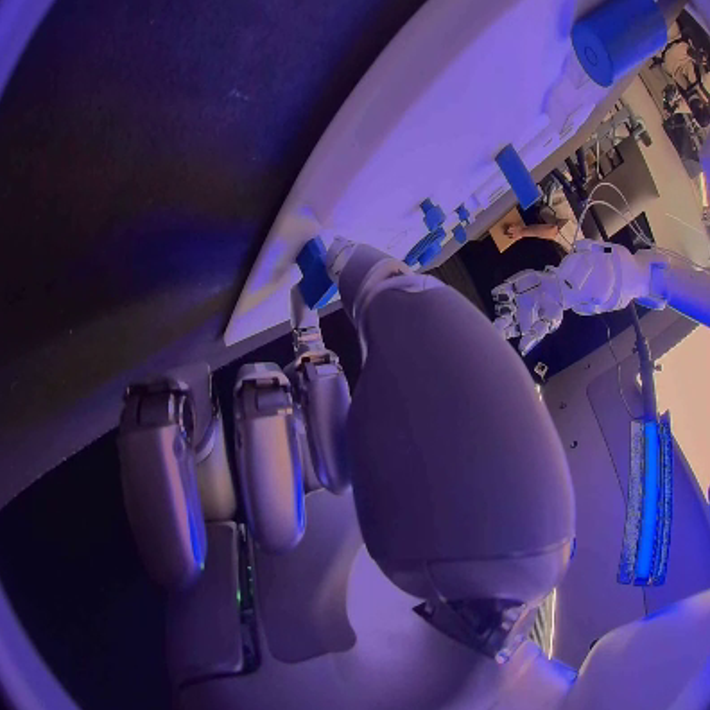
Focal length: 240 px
Query: Report the depth value at point x=214, y=303. [mm]
Result: 124 millimeters.
Query: How far are point x=493, y=160 and point x=259, y=95 from each other (mm)?
Result: 172 millimeters.
Query: Range to point x=291, y=144 (mm)?
Result: 70 millimeters.
Query: So which is further, point x=217, y=147 or point x=493, y=160?
Result: Point x=493, y=160.
Query: At what distance from the camera does point x=259, y=95 appear (mm)?
Result: 48 millimeters.
Query: Estimate how far from the lens point x=196, y=230 is. [mm]
Result: 74 millimeters.
Query: How far does the camera sit from point x=382, y=129 (mm)?
Result: 63 millimeters.
Query: Report the point-to-point distance between point x=217, y=147 and point x=382, y=129. [mm]
Result: 51 millimeters.
